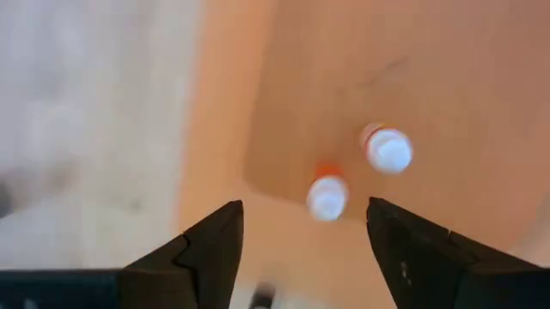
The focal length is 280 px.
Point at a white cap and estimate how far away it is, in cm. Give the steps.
Position in the image: (327, 196)
Endpoints: (327, 177), (327, 220)
Size in the image = 220 − 177 = 43 px
Real size ≈ 2.0 cm
Depth = focal length × real size / size in the image = 280 × 2.0 / 43 = 13.0 cm
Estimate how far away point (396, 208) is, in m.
0.09
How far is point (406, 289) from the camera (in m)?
0.08
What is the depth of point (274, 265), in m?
0.19
